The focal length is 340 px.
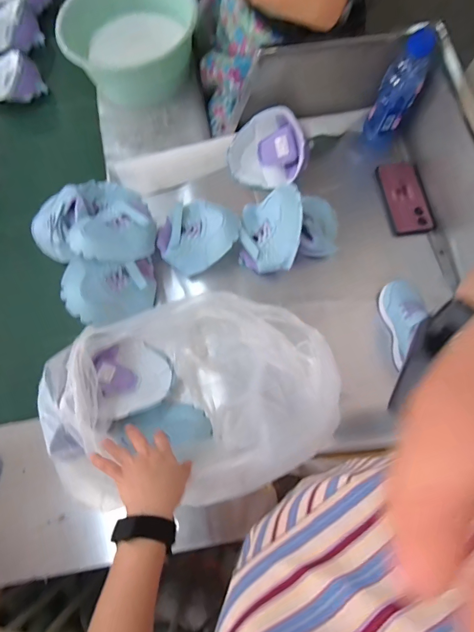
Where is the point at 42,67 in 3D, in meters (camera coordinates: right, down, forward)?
(-0.513, -0.655, 0.898)

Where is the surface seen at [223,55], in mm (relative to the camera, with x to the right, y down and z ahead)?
(-29, -572, 747)

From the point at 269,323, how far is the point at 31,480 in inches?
19.38

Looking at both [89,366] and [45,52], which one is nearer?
[89,366]

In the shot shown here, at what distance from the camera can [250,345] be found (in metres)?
0.599

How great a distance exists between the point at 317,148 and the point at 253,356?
0.506 m

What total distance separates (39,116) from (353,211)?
816 millimetres

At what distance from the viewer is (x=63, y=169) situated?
840mm

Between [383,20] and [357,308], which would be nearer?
[357,308]

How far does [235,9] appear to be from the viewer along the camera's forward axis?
0.688 meters

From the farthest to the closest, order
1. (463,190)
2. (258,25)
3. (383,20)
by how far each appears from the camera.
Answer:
(383,20), (258,25), (463,190)

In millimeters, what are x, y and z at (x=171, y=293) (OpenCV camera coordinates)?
(-131, -44, 681)

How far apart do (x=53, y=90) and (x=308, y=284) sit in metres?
0.834

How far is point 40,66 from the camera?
89.8 centimetres

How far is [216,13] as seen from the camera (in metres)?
0.788

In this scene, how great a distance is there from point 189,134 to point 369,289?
548 millimetres

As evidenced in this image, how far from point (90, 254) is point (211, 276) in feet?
0.731

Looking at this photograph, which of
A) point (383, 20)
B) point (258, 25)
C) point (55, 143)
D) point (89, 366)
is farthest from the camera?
point (383, 20)

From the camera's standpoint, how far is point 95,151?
85.8 centimetres

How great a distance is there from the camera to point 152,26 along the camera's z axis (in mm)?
803

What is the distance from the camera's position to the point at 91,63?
31.48 inches

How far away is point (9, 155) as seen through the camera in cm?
83.0

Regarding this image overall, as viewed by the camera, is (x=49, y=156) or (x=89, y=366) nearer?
(x=89, y=366)
